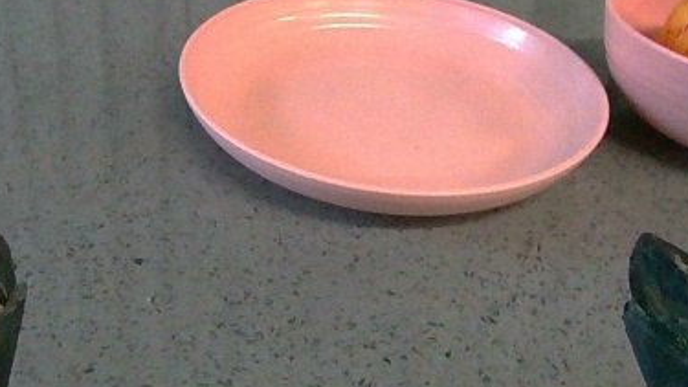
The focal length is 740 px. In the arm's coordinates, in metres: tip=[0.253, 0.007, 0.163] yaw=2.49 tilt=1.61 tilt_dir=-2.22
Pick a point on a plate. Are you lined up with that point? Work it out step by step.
Plate: at (391, 90)
Spot straight below the gripper: below the image
Offset right in the image ≈ 0.070 m
Offset up in the image ≈ 0.245 m
Image right, in the arm's axes = (cos(yaw), sin(yaw)) = (cos(2.49), sin(2.49)) = (-0.795, 0.606)
Image up, in the arm's axes = (-sin(yaw), cos(yaw)) = (-0.606, -0.795)
Move = offset right * image right + offset up * image up = 0.070 * (-0.795, 0.606) + 0.245 * (-0.606, -0.795) = (-0.204, -0.152) m
New position = tip + move = (0.253, 0.007) + (-0.204, -0.152) = (0.049, -0.145) m
Length of the move = sqrt((-0.204)^2 + (-0.152)^2) = 0.254 m
Lined up (within 0.02 m)? 0.254 >= 0.02, so no
